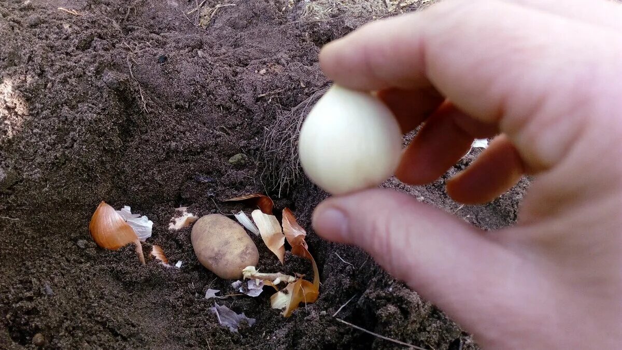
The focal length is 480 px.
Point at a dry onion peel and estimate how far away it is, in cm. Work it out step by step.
Pixel: (112, 230)
Edge pixels: (93, 213), (144, 259)
Apparent size = sqrt((144 - 93)**2 + (259 - 213)**2) = 69 px
Actual size ~ 5.2 cm
Depth = focal length * actual size / apparent size = 480 * 5.2 / 69 = 36.2 cm
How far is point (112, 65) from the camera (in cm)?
40.4
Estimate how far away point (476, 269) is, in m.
0.197
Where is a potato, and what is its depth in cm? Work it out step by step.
Pixel: (223, 246)
Edge pixels: (196, 221), (245, 266)
Apparent size = sqrt((245 - 196)**2 + (266 - 221)**2) = 67 px
Actual size ~ 5.0 cm
Depth = focal length * actual size / apparent size = 480 * 5.0 / 67 = 35.8 cm
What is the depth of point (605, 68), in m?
0.179
